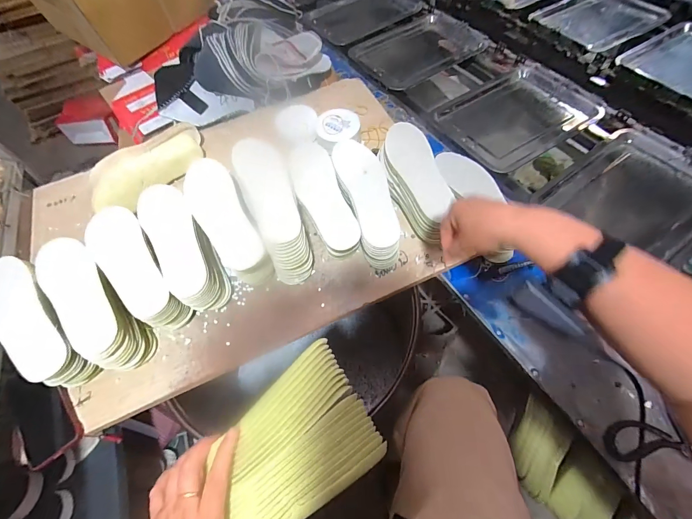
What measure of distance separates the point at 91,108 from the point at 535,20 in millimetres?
2128

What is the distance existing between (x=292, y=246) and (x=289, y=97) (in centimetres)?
50.3

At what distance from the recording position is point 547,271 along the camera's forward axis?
1.089 feet

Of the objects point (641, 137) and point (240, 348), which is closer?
point (240, 348)

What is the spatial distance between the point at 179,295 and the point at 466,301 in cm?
51.3

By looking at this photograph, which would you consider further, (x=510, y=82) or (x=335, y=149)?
(x=510, y=82)

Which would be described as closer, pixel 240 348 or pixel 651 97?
pixel 240 348

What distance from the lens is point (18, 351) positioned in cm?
49.4

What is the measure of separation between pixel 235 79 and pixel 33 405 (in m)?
0.794

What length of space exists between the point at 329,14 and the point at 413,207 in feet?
3.557

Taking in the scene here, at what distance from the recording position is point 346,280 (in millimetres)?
627

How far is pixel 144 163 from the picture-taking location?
69.8 centimetres

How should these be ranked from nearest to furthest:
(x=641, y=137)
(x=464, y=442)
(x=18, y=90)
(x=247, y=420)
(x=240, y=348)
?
(x=247, y=420), (x=464, y=442), (x=240, y=348), (x=641, y=137), (x=18, y=90)

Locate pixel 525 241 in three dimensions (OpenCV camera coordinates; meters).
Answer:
(0.188, -0.019, 0.342)

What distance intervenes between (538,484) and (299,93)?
1277 mm

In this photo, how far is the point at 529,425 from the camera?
996 mm

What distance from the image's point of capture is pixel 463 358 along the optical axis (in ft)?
3.851

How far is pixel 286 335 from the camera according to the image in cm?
58.5

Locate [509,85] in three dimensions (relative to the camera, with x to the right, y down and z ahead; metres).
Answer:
(0.449, -0.477, 0.896)

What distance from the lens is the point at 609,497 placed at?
2.815 ft

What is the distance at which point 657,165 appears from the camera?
0.742 m

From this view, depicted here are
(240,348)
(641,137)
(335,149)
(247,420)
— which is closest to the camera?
(247,420)

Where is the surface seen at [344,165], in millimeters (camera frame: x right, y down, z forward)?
(-3, -185, 646)
